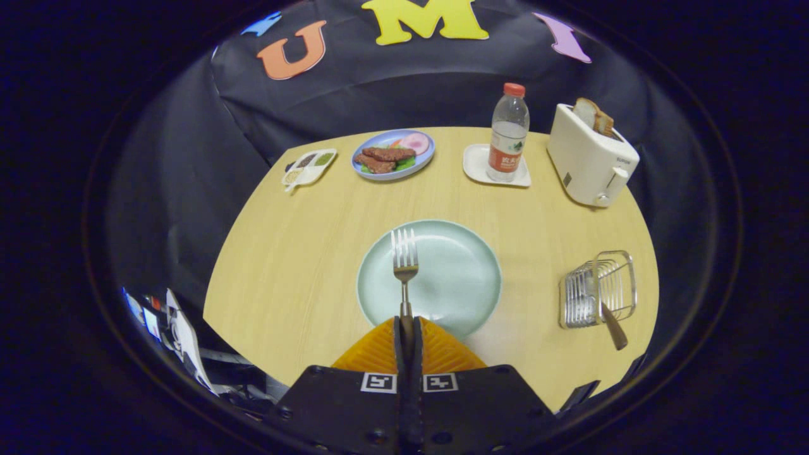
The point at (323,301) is 0 inches above the table.
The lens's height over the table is 12 inches.
